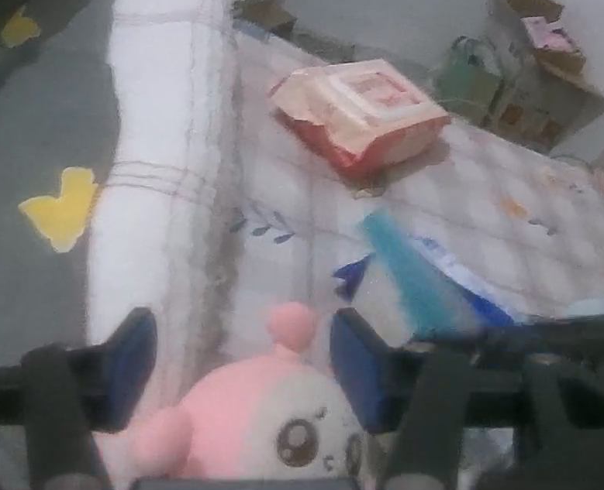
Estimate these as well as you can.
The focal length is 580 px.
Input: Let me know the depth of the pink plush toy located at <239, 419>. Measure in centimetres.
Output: 22.9 centimetres, roughly.
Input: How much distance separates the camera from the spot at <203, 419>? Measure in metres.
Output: Its depth is about 0.231 metres.
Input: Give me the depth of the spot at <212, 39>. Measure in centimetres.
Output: I'd estimate 48.1 centimetres.
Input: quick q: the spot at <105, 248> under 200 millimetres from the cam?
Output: no
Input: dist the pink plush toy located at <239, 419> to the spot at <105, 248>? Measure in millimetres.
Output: Roughly 111 millimetres.
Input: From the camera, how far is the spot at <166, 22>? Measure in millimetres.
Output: It's 493 millimetres away.
